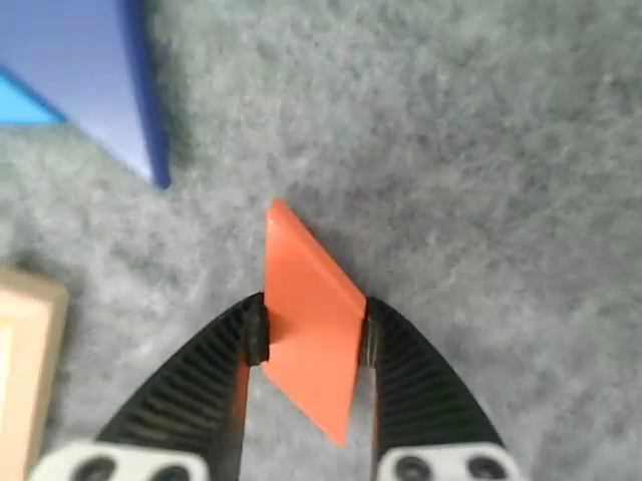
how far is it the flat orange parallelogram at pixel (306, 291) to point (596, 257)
~7.6 cm

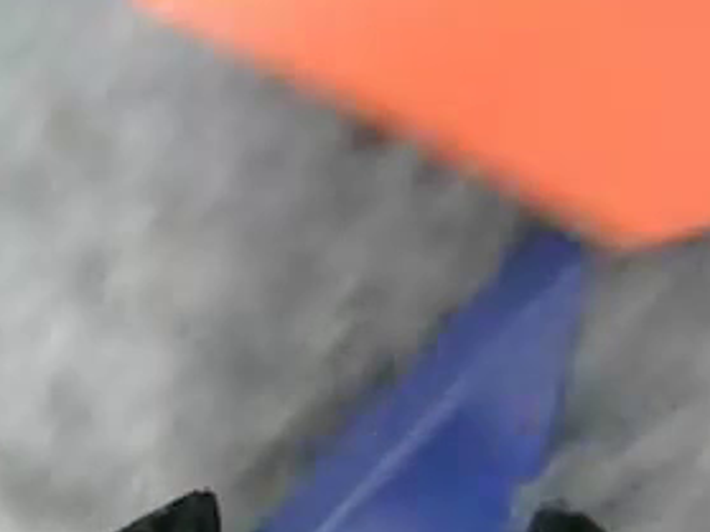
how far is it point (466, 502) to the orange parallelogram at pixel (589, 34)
~4.8 cm

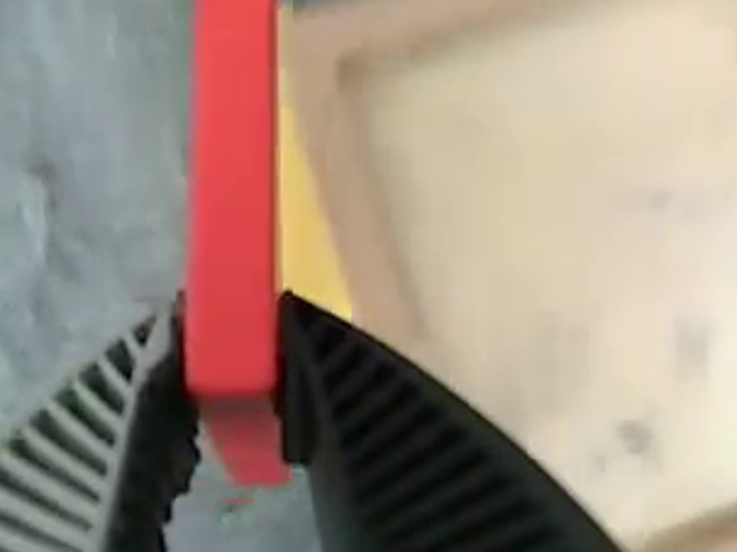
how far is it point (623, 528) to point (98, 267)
~10.4 cm

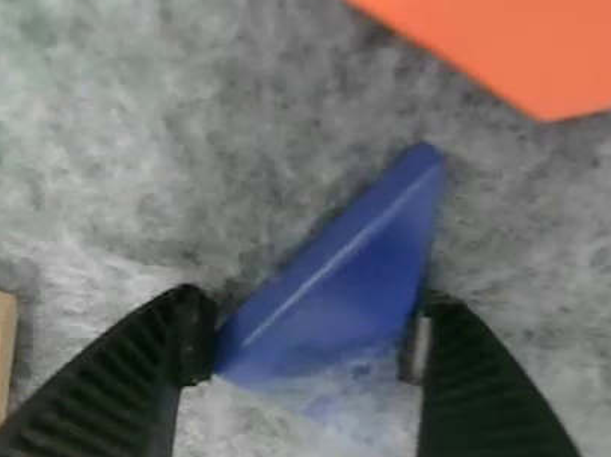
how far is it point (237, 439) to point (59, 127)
~7.2 cm

